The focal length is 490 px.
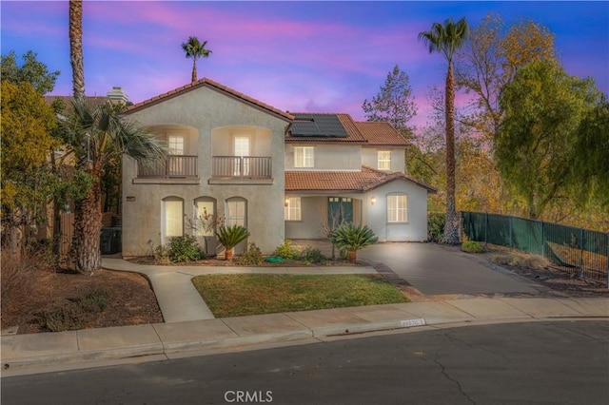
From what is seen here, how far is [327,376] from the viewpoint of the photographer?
7.18 metres

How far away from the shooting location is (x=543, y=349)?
873 centimetres

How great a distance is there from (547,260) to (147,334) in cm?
1545

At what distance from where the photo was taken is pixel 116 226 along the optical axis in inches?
955

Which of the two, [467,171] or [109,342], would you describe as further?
[467,171]

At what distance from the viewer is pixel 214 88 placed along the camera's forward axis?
19609 mm

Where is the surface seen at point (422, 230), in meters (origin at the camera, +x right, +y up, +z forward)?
(6.27, -1.50, 26.06)

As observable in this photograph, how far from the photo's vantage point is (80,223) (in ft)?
50.1

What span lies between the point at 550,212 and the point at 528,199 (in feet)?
9.62

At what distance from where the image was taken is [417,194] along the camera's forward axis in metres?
25.8

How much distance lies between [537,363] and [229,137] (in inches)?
657

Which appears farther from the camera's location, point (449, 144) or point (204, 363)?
point (449, 144)

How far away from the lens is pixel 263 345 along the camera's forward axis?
9.07 metres

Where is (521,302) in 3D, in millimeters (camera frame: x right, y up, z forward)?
(5702, -2633, 12812)

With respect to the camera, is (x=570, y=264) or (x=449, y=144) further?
(x=449, y=144)

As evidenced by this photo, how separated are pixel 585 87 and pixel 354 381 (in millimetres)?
18905

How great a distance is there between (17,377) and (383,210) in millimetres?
20288

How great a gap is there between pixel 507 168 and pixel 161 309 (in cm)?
1642

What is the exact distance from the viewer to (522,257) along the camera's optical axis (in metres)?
19.2

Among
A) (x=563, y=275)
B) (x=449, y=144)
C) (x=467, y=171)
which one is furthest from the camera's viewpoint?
(x=467, y=171)

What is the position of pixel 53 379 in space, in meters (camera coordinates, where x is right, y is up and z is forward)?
(-3.65, -2.58, 7.11)

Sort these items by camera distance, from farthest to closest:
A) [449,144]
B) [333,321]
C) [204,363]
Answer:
[449,144]
[333,321]
[204,363]

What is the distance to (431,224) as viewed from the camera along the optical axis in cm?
2736
